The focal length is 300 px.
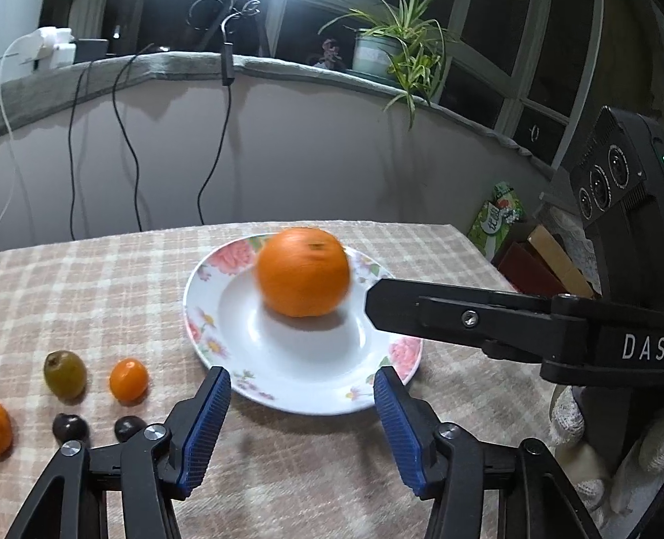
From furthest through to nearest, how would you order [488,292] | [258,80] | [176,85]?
1. [258,80]
2. [176,85]
3. [488,292]

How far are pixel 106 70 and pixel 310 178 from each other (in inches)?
15.65

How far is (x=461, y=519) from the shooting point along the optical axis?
44 millimetres

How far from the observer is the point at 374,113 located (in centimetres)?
50.4

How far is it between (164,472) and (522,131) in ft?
7.64

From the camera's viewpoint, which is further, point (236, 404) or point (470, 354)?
point (470, 354)

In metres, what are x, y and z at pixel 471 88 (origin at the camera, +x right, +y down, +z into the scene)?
(0.826, -1.054, 1.399)

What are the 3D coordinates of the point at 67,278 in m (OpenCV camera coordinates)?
(-0.239, 0.002, 0.200)

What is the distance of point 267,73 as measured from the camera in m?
0.38

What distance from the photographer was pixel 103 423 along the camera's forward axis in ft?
0.42

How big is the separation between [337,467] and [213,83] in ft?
1.56

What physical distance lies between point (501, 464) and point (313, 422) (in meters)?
0.13

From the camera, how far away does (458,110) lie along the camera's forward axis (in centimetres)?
147.5

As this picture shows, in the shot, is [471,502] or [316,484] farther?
[316,484]

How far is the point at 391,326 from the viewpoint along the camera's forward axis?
10.4 cm

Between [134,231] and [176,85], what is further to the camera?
[134,231]

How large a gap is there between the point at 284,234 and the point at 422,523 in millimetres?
224

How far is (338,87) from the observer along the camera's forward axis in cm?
44.5

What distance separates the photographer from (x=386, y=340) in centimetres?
22.6

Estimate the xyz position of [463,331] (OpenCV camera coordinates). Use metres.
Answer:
(0.041, 0.018, 0.086)

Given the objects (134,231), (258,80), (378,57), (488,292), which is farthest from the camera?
(378,57)

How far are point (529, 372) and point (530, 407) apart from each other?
4.8 centimetres

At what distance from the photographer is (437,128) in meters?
0.58
